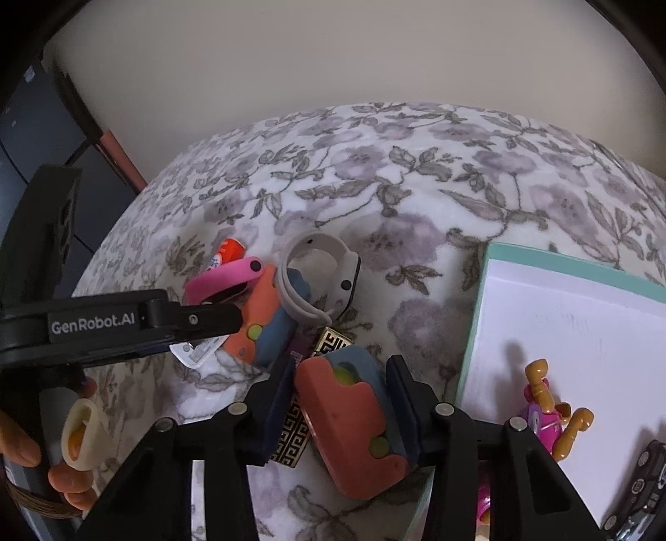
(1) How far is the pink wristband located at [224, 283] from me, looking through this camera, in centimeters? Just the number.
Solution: 16
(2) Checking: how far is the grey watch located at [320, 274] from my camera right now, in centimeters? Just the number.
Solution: 18
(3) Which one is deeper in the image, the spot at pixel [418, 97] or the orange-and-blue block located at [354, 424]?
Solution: spot at pixel [418, 97]
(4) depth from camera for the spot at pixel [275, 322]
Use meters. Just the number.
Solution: 0.15
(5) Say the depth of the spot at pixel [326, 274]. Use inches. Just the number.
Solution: 7
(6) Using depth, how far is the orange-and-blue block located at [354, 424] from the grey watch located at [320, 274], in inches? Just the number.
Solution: 4
